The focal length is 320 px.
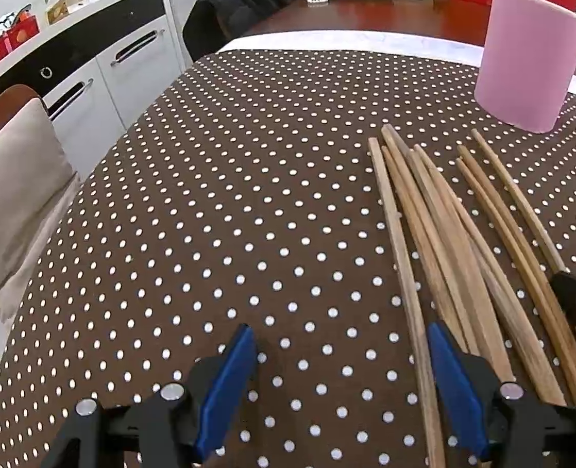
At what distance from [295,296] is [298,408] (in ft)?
0.16

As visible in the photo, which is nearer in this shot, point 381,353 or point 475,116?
point 381,353

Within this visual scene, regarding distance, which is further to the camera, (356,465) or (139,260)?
(139,260)

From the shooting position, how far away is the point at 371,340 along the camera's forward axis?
11.8 cm

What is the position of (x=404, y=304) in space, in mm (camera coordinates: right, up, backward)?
(48, -29, -123)

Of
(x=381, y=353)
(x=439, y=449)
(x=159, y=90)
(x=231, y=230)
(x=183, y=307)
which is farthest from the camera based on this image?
(x=159, y=90)

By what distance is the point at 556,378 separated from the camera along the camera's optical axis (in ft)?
0.29

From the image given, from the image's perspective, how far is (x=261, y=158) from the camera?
7.71 inches

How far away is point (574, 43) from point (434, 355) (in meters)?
0.24

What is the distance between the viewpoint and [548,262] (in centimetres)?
12.1

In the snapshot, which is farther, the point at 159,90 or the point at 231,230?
the point at 159,90

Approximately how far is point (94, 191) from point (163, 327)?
0.13 m

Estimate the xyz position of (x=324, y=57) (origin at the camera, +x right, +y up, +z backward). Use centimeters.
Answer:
(3.2, 18.7, -29.8)

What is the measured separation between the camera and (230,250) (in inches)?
6.05

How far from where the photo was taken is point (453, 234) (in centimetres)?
13.3

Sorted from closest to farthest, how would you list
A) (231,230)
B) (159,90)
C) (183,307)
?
(183,307)
(231,230)
(159,90)

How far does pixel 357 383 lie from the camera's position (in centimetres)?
10.8

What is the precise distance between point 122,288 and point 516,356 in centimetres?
18.9

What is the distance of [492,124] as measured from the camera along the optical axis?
19.8 centimetres

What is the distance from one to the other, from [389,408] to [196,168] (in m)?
0.17

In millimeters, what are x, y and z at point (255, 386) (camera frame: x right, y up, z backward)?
(-14, -59, -113)

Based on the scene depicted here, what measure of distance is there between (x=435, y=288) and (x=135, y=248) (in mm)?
155

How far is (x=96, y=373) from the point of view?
0.12 metres
